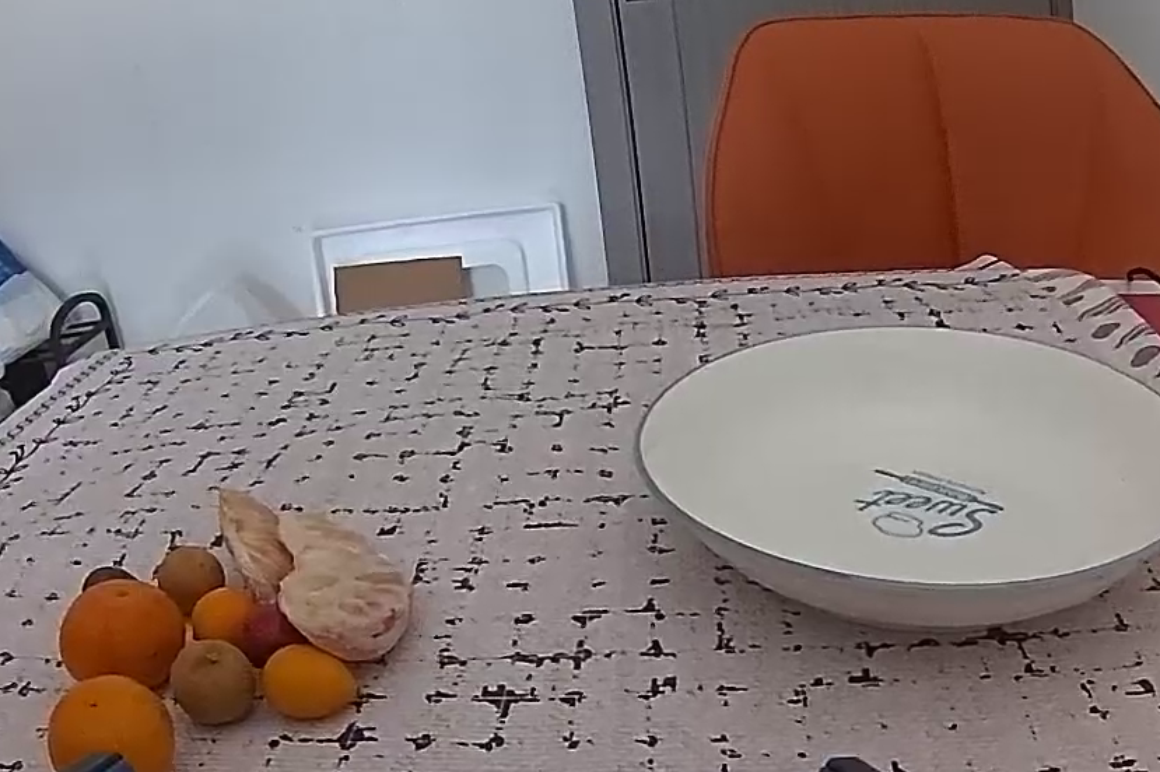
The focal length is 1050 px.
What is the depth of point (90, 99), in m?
1.835
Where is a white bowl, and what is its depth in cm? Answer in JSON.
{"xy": [886, 476], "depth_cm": 37.8}
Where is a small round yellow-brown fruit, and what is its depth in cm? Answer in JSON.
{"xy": [217, 684], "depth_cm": 30.9}
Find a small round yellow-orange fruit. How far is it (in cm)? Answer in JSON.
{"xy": [116, 715], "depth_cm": 28.0}
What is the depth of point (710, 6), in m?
1.585
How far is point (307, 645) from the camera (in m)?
0.315
